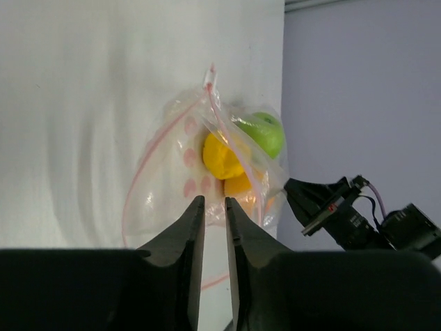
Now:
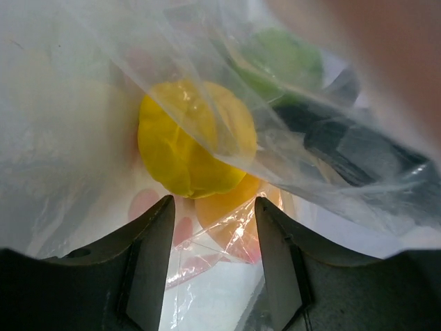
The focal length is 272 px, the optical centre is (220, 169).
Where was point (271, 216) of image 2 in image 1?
on the gripper
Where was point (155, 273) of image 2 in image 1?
on the gripper
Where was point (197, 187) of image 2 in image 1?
moved
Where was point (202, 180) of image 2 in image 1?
moved
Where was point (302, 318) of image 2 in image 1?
on the gripper
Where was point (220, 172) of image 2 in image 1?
moved
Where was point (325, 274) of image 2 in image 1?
on the gripper
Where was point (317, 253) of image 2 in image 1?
on the gripper
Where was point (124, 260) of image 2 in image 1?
on the gripper
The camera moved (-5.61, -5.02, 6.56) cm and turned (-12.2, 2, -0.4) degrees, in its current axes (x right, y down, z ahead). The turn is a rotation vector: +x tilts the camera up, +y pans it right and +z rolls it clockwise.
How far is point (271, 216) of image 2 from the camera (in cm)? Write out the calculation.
Same point in image 1: it moves with the camera, so can't triangulate
Depth ≈ 11.4 cm
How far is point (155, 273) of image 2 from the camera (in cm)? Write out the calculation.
Same point in image 1: it moves with the camera, so can't triangulate
Depth ≈ 10.4 cm
